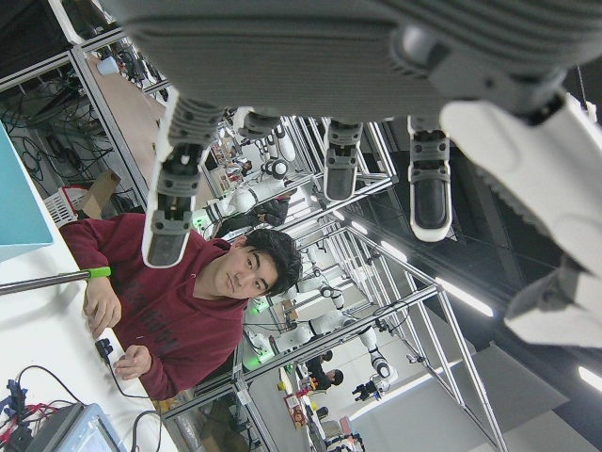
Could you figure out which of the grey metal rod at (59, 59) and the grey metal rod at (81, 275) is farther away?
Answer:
grey metal rod at (59, 59)
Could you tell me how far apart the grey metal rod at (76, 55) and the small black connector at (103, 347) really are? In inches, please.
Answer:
60.7
